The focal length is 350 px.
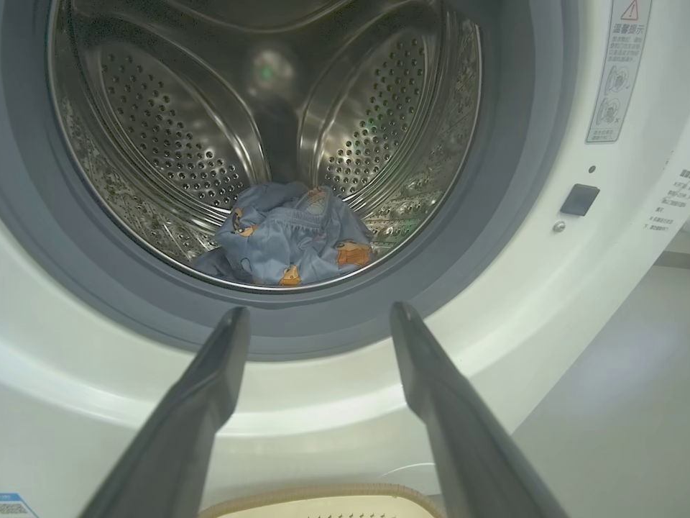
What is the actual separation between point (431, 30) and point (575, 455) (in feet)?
2.223

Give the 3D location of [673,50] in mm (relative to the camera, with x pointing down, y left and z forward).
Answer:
(-113, -179, 182)

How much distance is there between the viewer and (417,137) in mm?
499

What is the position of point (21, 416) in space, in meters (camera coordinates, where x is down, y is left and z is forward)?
(0.108, 0.222, 0.223)

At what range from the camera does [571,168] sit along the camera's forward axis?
221 mm

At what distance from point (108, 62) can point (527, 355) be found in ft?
1.687

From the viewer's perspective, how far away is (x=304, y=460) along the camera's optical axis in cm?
33.6

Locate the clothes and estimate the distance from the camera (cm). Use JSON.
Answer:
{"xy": [292, 241], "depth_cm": 34.0}

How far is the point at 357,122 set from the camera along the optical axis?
0.497 m

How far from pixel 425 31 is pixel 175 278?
39.3 centimetres

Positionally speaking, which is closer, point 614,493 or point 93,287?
point 93,287

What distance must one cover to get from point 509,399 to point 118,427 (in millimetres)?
344

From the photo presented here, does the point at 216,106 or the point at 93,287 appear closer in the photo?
the point at 93,287

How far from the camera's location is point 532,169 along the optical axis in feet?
0.698

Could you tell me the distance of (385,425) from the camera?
32.9 cm

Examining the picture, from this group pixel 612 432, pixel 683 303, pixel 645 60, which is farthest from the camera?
pixel 683 303

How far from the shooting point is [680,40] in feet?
0.587

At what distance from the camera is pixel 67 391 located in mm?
230
